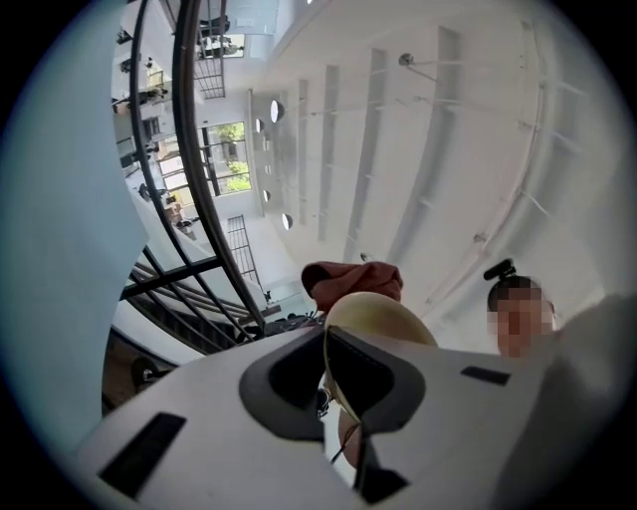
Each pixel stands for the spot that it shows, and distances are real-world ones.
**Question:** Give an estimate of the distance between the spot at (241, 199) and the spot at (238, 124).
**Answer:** 355.5 centimetres

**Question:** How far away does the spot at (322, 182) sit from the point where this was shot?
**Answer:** 439.7 centimetres

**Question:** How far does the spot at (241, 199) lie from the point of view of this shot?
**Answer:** 645.8 centimetres

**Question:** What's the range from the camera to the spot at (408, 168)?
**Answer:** 215.5 centimetres

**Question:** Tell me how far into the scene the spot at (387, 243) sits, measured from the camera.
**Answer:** 311.2 centimetres

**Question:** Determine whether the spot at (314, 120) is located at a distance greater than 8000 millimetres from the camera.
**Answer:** no

